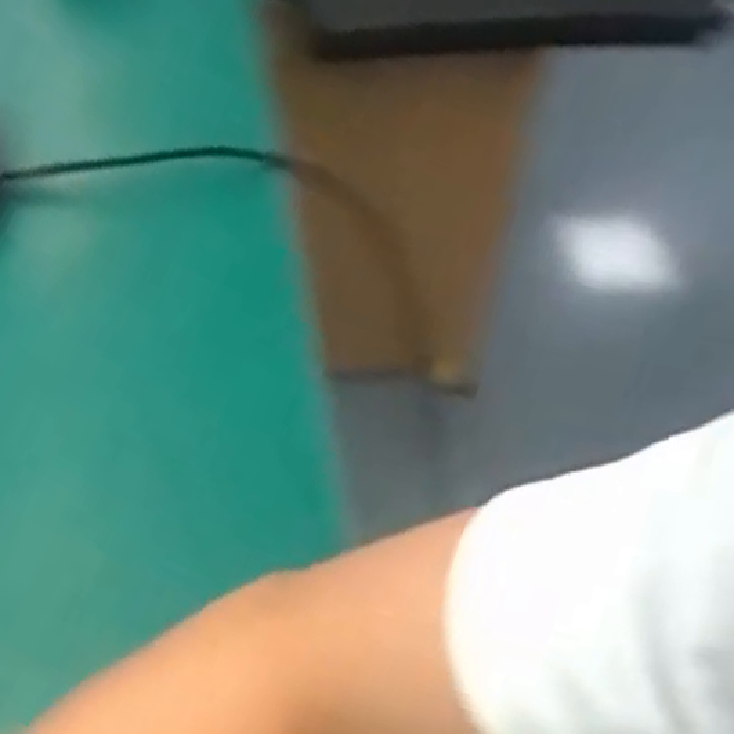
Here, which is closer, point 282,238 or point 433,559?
point 433,559

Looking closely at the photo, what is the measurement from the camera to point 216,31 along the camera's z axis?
40.72 inches

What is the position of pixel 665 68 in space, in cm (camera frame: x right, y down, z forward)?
(32.9, -33.0, 124.3)

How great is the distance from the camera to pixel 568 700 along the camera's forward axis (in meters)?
0.277

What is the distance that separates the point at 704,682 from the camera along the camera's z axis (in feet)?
0.838

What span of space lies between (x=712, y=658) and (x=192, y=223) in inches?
16.17

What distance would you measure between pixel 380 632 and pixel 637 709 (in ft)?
0.279

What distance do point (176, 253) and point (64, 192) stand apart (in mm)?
67

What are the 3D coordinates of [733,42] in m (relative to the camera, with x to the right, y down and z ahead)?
(0.399, -0.355, 1.235)

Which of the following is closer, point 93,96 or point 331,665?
point 331,665

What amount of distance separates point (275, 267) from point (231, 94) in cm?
59.5

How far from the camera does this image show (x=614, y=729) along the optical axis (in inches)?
10.71

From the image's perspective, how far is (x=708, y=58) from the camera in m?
1.244

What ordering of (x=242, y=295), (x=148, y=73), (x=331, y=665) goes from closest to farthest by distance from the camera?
(x=331, y=665) < (x=242, y=295) < (x=148, y=73)

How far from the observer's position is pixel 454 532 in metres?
0.337

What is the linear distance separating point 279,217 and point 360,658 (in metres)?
0.348

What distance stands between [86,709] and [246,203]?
35.0 centimetres

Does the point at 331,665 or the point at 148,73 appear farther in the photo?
the point at 148,73

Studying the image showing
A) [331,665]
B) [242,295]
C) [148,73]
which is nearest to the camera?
[331,665]

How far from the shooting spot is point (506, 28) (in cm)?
109.7

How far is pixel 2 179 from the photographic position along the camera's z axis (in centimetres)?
56.4

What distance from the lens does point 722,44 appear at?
1.226 m

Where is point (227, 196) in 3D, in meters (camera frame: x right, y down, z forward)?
(-0.078, -0.095, 0.607)
